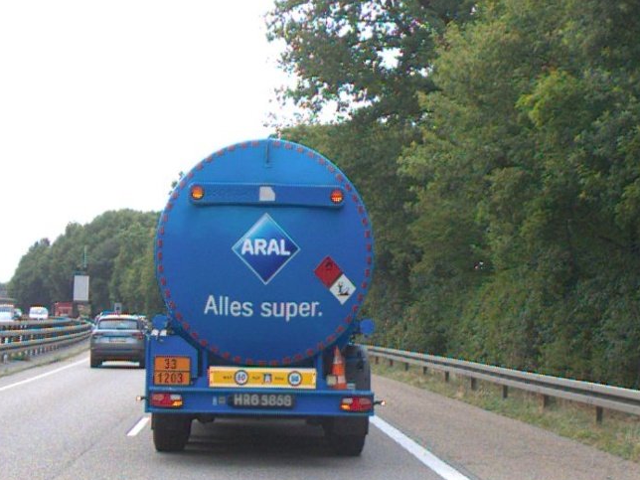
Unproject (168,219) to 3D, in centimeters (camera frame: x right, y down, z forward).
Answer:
(-159, -20, 1681)

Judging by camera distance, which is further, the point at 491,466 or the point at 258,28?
the point at 258,28

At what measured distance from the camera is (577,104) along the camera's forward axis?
31.0 meters

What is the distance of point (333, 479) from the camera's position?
16225mm

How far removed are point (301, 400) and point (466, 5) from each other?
36.6m

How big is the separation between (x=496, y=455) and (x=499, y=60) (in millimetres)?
15628

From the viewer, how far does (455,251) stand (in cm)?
5347

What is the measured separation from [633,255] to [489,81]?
221 inches

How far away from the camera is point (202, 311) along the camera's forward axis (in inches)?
656

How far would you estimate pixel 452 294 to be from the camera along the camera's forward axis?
60.9m

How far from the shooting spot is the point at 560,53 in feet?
109

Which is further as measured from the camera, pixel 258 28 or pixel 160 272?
pixel 258 28

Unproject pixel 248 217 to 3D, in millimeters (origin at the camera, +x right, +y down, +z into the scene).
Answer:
(-732, -225, 16569)

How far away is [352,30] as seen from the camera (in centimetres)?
5559

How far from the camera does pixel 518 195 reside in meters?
33.6

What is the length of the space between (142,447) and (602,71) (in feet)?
45.8

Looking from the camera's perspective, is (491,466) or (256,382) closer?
(256,382)

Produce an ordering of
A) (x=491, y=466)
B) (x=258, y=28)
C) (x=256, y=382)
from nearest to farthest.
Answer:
1. (x=256, y=382)
2. (x=491, y=466)
3. (x=258, y=28)

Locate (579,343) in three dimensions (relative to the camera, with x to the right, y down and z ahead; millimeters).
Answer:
(5955, 2261, 36707)

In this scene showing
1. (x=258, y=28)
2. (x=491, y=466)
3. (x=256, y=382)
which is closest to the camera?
(x=256, y=382)

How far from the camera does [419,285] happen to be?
68.6 meters

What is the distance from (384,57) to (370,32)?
195 inches

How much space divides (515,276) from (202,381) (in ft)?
105
